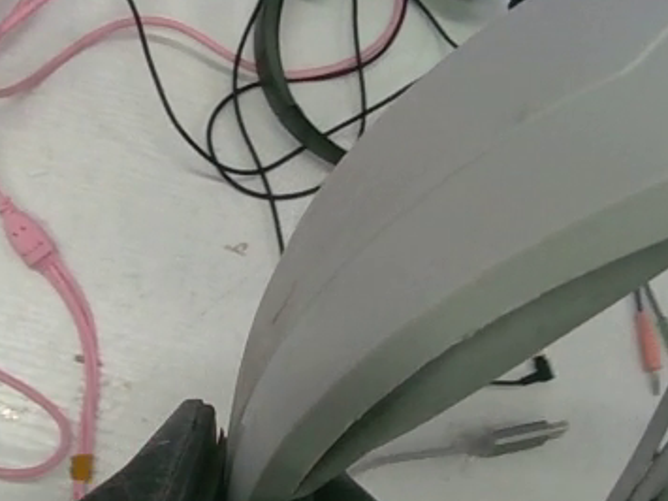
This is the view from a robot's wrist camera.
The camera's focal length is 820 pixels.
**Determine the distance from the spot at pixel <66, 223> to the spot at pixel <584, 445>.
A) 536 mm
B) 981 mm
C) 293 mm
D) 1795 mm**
C

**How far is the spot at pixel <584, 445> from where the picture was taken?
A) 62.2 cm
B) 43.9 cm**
B

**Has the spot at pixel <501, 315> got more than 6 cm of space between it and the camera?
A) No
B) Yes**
B

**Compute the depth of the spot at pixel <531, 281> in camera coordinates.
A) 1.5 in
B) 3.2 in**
B

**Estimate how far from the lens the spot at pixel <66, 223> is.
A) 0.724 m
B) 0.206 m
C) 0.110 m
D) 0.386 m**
D

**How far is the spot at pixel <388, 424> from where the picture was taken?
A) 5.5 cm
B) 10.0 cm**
B

